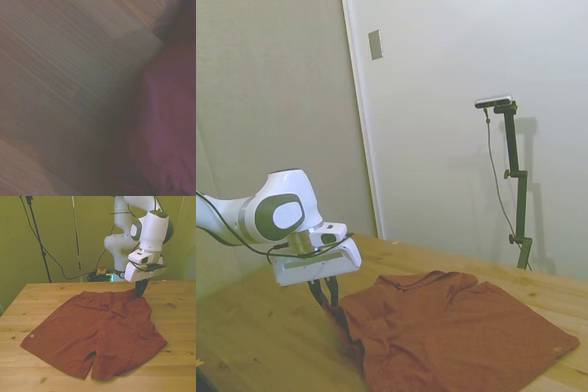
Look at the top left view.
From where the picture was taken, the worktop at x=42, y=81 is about 201 mm away.
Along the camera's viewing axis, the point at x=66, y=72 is 205 mm out.
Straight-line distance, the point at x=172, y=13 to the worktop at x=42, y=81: 126 mm.
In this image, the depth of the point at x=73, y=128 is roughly 204 mm.
